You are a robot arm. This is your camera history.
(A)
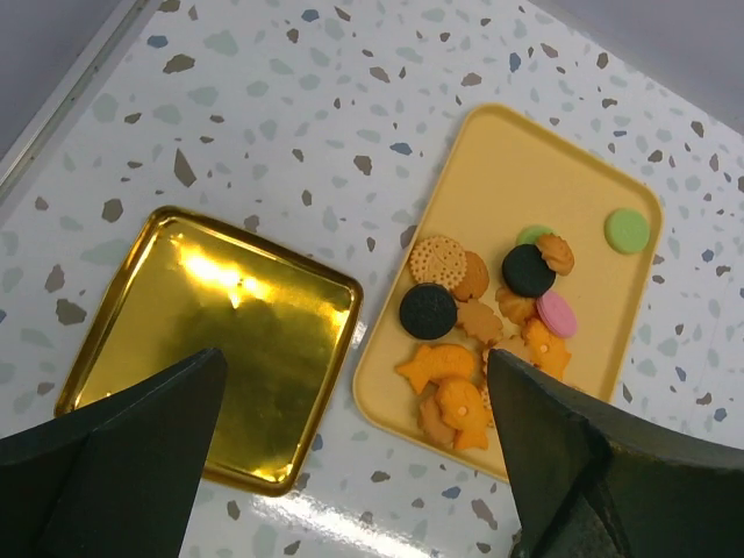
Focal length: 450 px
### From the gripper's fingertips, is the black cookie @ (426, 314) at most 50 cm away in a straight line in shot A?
yes

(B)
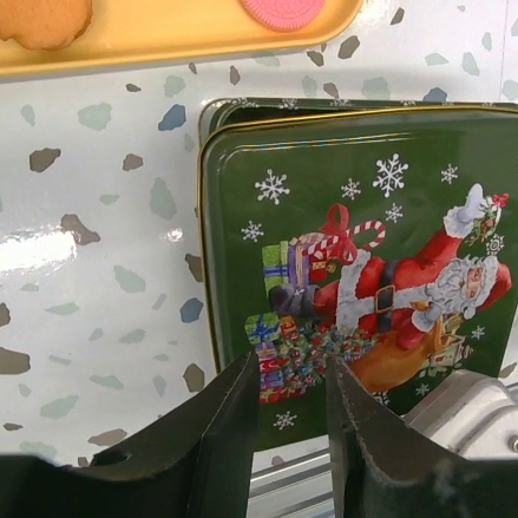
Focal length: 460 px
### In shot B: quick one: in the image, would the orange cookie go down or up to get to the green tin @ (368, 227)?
down

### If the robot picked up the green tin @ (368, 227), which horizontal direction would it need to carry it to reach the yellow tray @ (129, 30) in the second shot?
left

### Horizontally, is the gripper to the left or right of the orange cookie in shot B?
right

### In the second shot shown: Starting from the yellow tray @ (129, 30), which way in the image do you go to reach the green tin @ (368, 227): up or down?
down

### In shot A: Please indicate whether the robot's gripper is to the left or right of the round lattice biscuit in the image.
left

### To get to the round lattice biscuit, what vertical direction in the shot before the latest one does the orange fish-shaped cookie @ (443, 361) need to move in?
up

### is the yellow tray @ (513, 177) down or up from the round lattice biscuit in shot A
up

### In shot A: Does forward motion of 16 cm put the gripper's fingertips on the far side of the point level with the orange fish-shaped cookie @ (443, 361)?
yes

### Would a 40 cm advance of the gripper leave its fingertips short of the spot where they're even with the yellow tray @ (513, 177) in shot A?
no

